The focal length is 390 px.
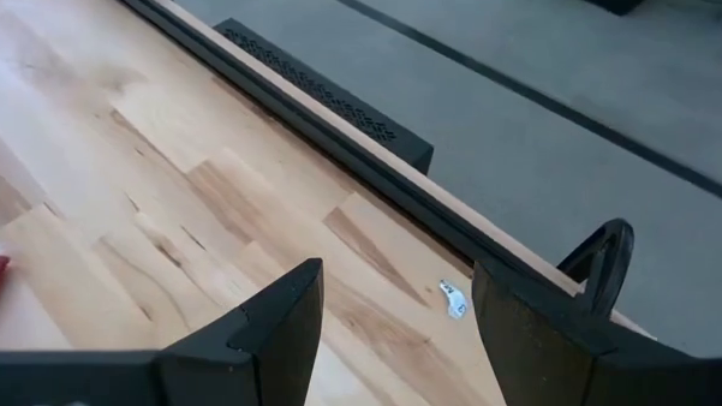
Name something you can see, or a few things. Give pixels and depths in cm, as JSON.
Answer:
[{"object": "small white scrap", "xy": [454, 300], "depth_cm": 27.8}]

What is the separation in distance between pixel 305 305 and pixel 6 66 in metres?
0.493

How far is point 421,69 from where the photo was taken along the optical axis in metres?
1.677

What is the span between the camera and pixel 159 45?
0.426 meters

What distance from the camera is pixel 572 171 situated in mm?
1367

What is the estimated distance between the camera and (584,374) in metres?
0.060

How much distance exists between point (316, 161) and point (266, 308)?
276 mm

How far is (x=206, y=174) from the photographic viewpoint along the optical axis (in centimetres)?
33.3

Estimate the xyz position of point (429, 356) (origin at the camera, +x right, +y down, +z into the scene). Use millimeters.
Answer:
(46, 102, 258)

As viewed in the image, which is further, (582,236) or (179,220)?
(582,236)

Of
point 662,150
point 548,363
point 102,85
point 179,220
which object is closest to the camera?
point 548,363

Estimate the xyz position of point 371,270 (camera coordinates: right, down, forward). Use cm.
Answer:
(0.8, 5.0, 29.0)

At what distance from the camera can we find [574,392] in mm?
63

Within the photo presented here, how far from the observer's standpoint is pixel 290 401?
76mm

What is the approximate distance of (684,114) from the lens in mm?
1538

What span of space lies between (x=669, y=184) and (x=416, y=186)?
4.767ft

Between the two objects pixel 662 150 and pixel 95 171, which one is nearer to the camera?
pixel 95 171

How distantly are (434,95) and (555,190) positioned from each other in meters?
0.597
